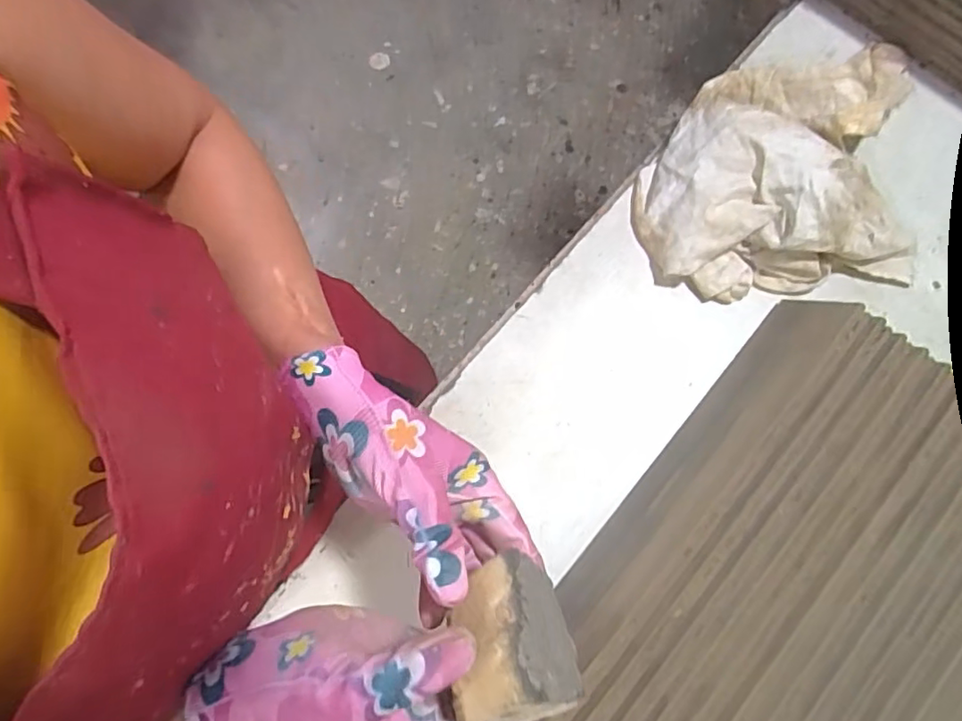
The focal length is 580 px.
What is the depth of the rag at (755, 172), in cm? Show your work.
Endpoints: (631, 227), (903, 229)
True span ≈ 22.7 cm
Span in pixels = √((903 - 631)² + (229 - 227)²) = 272 px
Depth = focal length × true span / span in pixels = 580 × 22.7 / 272 = 48.4 cm
